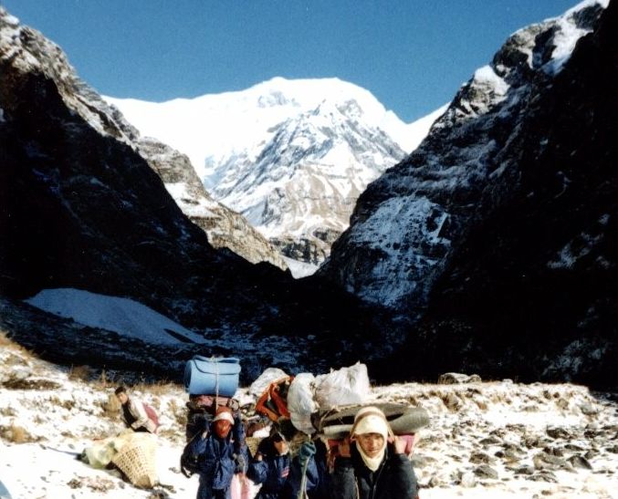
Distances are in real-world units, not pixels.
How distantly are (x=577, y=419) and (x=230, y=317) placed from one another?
56.9 m

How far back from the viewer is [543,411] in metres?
14.8

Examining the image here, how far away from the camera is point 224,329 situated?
64.2 metres

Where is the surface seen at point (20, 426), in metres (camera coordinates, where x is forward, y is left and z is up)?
(8.59, 4.72, -2.90)

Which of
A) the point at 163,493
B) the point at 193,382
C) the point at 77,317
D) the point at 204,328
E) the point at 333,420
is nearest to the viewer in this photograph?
the point at 333,420

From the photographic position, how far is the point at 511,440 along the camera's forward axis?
11938 millimetres

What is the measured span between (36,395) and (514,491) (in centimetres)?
938

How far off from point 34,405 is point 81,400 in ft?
5.36

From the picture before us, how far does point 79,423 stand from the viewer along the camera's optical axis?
10406mm

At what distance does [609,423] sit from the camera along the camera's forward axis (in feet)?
45.5

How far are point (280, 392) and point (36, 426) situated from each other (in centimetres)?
656

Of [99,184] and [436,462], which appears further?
[99,184]

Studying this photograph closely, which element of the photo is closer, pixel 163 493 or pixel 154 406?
pixel 163 493

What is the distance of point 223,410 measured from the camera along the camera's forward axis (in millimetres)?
5410

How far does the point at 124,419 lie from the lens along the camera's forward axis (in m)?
8.83

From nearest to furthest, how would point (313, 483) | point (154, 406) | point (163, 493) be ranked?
point (313, 483) → point (163, 493) → point (154, 406)

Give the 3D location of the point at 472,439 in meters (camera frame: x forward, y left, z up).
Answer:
(12.06, -3.75, -4.36)

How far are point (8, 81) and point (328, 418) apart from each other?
65.8 meters

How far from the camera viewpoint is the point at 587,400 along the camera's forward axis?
52.9 ft

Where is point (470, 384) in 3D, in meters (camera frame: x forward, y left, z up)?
(17.67, -5.44, -4.55)

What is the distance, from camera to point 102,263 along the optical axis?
58.5 m

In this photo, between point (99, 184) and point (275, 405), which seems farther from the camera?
point (99, 184)

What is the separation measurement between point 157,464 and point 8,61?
6192cm
